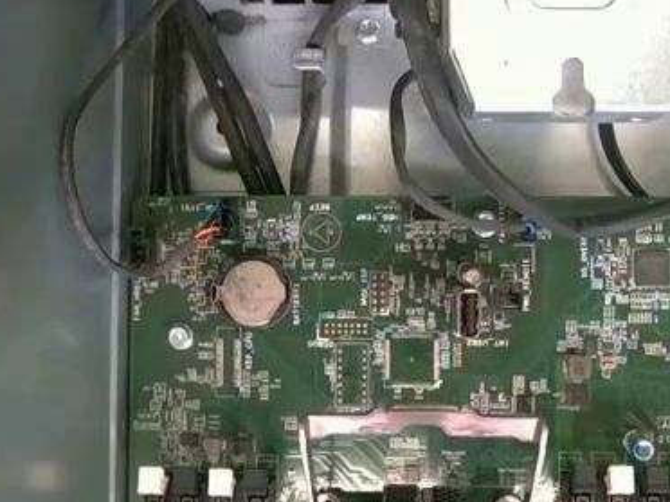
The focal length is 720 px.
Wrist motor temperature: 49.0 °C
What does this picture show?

It shows the inside of an electronic device, with a green circuit board, a round coin cell battery, dark cables and bare metal panels.

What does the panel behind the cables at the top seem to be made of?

It seems to be made of bare, silvery metal.

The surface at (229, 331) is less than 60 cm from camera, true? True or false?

True.

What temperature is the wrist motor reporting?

The wrist motor is reporting 49.0 °C.

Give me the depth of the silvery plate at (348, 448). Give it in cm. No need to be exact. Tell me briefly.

Seen from the camera, the silvery plate at (348, 448) lies at a depth of 21 cm.

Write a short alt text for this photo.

A circuit board with cables running to it inside a metal enclosure.

